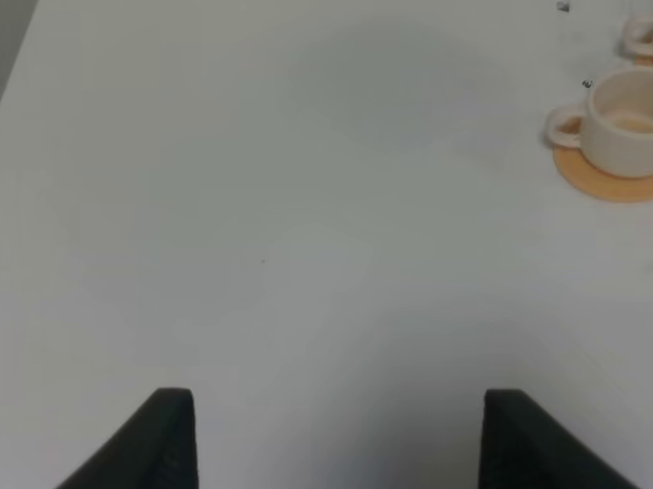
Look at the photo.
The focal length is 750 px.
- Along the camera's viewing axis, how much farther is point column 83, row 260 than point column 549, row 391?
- 7.8 centimeters
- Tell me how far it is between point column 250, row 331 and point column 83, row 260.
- 11.1 centimeters
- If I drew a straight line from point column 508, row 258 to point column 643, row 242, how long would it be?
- 6.7 centimeters
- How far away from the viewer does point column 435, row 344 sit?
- 36.3 centimeters
